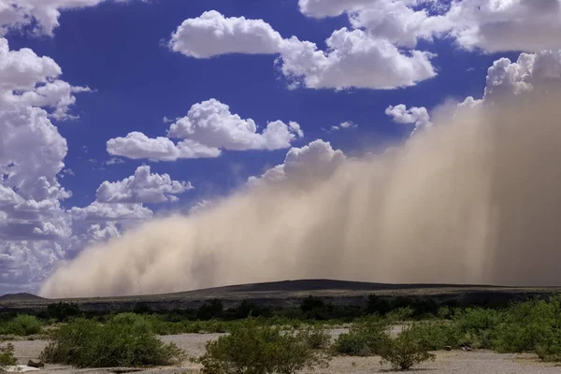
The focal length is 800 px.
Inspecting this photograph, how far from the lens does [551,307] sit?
3619 centimetres

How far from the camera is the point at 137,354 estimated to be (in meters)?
34.0

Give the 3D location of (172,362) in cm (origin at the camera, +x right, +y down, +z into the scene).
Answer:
(-469, 762, 3491)

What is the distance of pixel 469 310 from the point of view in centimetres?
4425

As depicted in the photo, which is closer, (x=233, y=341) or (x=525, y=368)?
(x=233, y=341)

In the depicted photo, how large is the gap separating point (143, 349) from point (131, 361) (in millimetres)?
801

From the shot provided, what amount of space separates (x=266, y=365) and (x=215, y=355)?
184 cm

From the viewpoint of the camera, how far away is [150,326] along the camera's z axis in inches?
1853

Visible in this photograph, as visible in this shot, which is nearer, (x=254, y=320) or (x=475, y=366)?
(x=254, y=320)

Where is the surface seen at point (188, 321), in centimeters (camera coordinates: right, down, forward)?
(-797, 1161, 6950)

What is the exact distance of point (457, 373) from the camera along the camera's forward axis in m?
27.1

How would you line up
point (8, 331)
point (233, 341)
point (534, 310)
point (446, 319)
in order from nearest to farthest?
1. point (233, 341)
2. point (534, 310)
3. point (8, 331)
4. point (446, 319)

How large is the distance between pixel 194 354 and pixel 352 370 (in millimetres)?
10764

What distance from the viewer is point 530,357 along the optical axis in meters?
33.3

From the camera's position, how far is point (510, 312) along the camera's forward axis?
44125 millimetres

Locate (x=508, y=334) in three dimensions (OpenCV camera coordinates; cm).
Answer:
(1011, 654, 3569)

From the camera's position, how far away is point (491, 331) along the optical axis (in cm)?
4100

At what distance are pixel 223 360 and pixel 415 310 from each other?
2344 inches

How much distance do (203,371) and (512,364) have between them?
1365 centimetres

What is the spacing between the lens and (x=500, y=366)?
29.6 m

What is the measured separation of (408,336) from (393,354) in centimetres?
104

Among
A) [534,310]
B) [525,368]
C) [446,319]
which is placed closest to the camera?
[525,368]
